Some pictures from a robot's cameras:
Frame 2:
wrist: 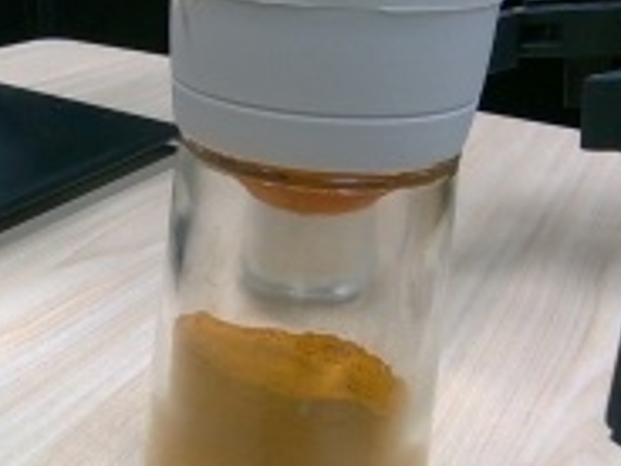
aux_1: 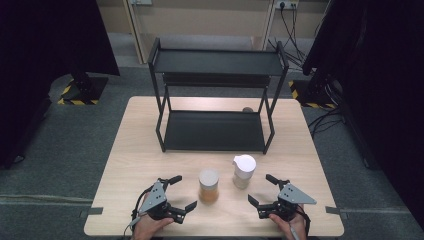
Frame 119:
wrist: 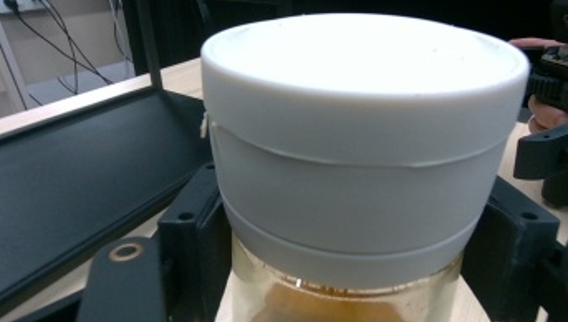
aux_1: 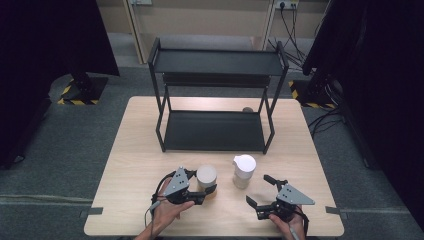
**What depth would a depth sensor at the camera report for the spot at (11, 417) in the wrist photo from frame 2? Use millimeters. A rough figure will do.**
194

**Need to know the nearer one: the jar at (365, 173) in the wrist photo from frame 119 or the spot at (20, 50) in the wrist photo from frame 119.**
jar at (365, 173) in the wrist photo from frame 119

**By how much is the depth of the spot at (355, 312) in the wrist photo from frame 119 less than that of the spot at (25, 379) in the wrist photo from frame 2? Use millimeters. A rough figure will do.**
152

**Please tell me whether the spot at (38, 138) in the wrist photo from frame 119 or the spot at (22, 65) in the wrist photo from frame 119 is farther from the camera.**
spot at (22, 65) in the wrist photo from frame 119

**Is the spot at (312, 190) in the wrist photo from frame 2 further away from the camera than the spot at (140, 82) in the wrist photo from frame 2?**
No

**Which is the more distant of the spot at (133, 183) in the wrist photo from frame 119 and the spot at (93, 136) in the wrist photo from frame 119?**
spot at (93, 136) in the wrist photo from frame 119

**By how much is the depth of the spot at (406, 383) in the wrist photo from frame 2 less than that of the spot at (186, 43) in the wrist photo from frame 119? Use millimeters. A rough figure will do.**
1281

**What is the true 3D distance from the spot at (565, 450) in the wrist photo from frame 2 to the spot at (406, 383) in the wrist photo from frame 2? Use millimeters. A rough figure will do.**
90

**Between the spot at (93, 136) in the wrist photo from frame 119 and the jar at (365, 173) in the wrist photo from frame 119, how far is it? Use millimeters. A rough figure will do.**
374

